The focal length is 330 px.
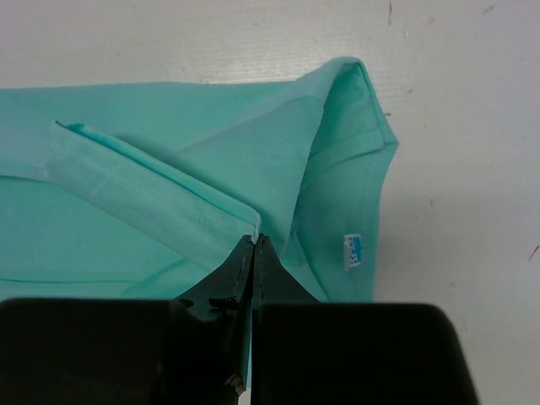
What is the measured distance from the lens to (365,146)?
0.25 metres

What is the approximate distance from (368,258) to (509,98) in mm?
150

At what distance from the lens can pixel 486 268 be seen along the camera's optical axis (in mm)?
248

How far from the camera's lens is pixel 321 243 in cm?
26.5

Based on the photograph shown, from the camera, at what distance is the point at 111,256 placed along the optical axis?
11.48 inches

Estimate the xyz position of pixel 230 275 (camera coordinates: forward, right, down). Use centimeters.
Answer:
(9.6, -1.2, 2.0)

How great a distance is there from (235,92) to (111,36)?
0.11 m

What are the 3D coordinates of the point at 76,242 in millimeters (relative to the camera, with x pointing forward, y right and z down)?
(297, -176, 32)

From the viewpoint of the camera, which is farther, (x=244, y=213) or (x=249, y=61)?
(x=249, y=61)

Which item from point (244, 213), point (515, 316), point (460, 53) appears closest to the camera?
point (244, 213)

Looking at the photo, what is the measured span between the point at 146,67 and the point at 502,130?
27.3 centimetres

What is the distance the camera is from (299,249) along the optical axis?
26.6 centimetres

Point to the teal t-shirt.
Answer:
[170, 161]

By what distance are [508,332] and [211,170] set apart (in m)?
0.26

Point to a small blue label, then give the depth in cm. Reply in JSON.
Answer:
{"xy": [354, 250], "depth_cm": 26.2}

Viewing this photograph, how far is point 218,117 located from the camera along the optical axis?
0.26 metres

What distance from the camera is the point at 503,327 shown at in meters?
0.25

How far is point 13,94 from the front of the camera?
0.940 ft

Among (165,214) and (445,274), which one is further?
(445,274)
